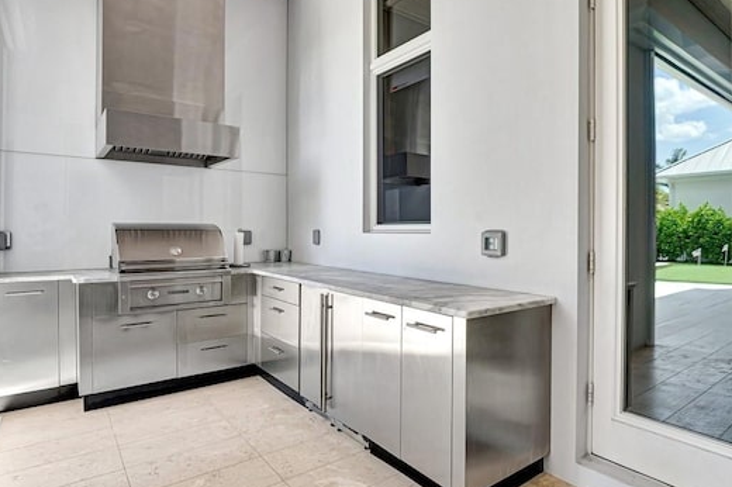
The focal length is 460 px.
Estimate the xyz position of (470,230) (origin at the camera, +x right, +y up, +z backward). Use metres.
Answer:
(0.59, 0.08, -2.56)

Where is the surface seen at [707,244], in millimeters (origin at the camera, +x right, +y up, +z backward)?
(1376, -3, -1771)

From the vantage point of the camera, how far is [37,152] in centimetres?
351

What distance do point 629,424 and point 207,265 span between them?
3027mm

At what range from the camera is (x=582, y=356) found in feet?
6.81

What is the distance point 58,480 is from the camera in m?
2.28

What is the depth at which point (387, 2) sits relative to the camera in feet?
11.5

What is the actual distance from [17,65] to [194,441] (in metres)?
2.91

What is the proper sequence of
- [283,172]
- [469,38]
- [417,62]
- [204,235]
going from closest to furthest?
[469,38] < [417,62] < [204,235] < [283,172]

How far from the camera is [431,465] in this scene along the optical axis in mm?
2010

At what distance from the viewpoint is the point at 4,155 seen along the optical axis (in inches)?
134

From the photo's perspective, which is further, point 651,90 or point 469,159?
point 469,159

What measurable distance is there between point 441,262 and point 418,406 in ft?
3.13

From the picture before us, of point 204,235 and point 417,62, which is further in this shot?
point 204,235

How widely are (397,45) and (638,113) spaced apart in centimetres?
192

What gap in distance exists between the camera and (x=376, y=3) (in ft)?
11.6

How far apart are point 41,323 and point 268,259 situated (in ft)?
5.81

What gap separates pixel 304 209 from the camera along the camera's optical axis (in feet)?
14.1

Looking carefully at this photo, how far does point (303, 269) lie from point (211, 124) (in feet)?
4.27

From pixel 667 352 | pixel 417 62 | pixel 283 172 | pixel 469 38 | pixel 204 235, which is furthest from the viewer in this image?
pixel 283 172

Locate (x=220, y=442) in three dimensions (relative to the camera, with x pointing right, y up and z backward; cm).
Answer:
(-80, -110, -264)

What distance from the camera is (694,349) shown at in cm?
181

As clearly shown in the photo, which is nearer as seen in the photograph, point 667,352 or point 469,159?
point 667,352
